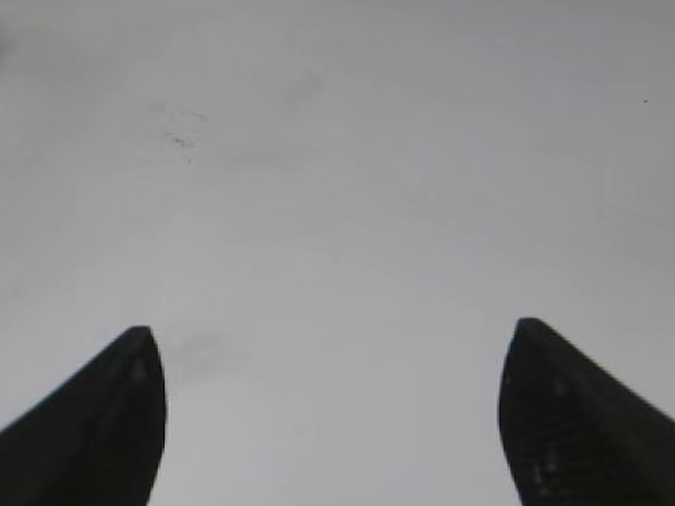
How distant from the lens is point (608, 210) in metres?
0.423

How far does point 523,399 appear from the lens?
0.366ft

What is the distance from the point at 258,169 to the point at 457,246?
139 mm

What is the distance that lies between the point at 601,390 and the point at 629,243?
1.127ft

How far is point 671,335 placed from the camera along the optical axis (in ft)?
1.214

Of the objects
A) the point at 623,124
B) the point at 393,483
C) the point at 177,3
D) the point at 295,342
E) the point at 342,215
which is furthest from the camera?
the point at 177,3

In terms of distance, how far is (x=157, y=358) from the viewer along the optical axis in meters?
0.117

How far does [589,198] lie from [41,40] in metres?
0.418

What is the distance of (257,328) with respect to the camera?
370mm

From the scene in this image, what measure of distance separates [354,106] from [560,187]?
0.501 feet

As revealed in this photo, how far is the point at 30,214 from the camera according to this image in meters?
0.416

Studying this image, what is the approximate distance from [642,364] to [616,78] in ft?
0.787

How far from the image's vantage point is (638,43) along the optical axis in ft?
1.723

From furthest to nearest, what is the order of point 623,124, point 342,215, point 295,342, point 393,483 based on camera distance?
point 623,124 → point 342,215 → point 295,342 → point 393,483

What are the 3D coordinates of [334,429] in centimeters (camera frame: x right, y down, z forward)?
(-0.2, 8.8, 33.6)

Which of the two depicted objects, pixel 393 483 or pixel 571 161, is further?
pixel 571 161

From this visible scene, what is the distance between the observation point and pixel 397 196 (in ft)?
1.404

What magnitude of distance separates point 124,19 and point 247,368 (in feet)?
1.081

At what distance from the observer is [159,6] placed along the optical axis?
1.801ft

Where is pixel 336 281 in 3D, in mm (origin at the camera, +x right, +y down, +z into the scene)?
(0, 17, 388)

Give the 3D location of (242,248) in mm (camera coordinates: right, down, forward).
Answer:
(-57, -2, 402)

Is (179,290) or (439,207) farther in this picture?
(439,207)

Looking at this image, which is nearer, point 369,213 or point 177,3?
point 369,213
